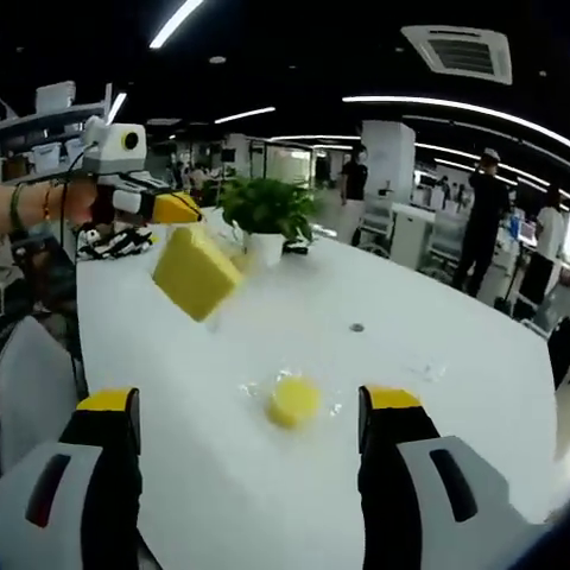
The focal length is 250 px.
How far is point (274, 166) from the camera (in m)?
5.640
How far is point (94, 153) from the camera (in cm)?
22.5
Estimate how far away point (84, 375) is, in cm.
40.7
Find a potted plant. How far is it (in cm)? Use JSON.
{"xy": [272, 208], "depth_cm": 79.6}
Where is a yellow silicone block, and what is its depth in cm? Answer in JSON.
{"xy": [195, 273], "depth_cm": 25.1}
